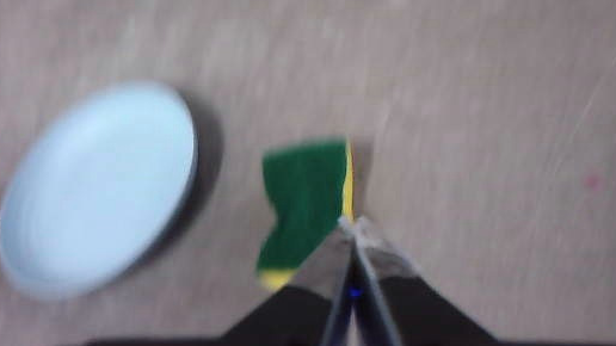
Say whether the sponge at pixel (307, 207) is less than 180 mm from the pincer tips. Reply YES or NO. NO
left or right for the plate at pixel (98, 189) Left!
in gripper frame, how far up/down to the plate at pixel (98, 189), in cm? The TCP, moving up or down in the end effector's frame to center on the plate at pixel (98, 189), needs to go 15 cm down.
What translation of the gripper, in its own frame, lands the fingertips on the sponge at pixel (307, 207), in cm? Move 3 cm to the left, 11 cm down and 21 cm forward.
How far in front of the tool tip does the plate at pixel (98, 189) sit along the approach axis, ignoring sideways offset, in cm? Looks like 32 cm.
